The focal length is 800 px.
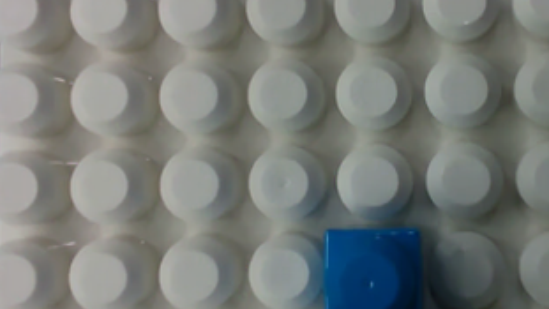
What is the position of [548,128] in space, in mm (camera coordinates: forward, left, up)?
(269, -95, 9)

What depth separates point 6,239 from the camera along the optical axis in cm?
31.1

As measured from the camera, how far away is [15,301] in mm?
299

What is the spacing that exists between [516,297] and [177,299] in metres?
0.12

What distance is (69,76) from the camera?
1.007 feet

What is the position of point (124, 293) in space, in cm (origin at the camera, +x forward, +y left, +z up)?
(29.1, 5.2, -4.9)

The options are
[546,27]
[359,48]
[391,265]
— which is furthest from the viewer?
[359,48]

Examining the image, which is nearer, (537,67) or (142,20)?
(537,67)

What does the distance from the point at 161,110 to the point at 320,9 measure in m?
0.07

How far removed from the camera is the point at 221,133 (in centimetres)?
29.5

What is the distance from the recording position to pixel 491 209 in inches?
10.62

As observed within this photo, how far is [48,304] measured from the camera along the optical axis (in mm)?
302

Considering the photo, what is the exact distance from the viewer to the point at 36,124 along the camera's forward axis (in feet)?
0.99

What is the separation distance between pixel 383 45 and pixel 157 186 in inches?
3.80

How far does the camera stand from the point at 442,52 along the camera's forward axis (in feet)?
0.91

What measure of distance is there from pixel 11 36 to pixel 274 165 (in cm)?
10.6

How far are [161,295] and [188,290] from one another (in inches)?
0.55

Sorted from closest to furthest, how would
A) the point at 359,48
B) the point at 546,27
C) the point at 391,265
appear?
1. the point at 391,265
2. the point at 546,27
3. the point at 359,48

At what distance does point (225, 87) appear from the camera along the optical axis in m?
0.29

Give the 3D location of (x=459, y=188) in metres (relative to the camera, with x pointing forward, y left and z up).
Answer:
(0.269, -0.064, -0.012)

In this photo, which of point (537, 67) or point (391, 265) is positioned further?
point (537, 67)

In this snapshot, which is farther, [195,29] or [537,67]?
[195,29]

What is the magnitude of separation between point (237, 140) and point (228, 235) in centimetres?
3.4
